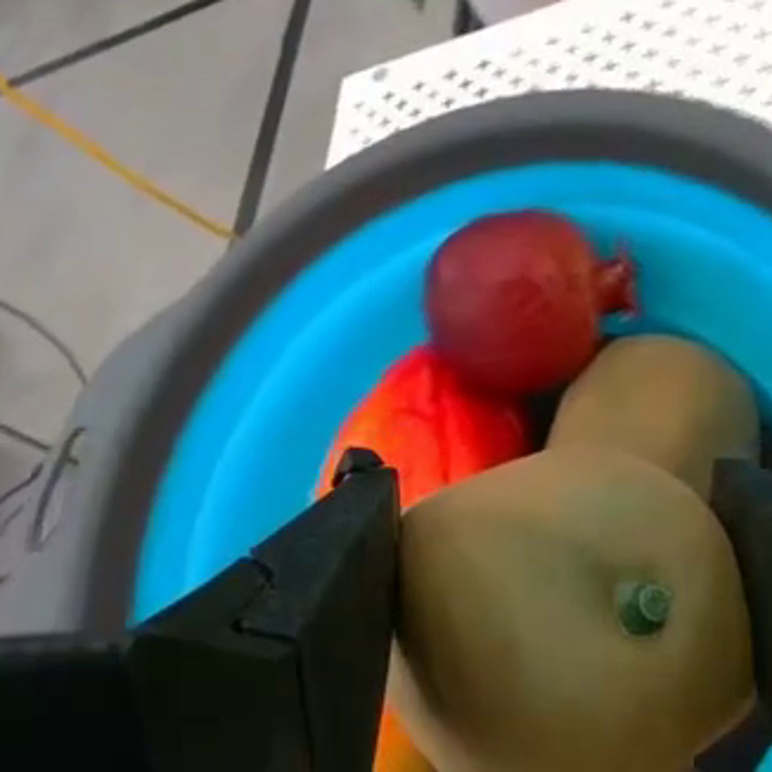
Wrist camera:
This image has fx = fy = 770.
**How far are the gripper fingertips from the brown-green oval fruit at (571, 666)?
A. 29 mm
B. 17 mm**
A.

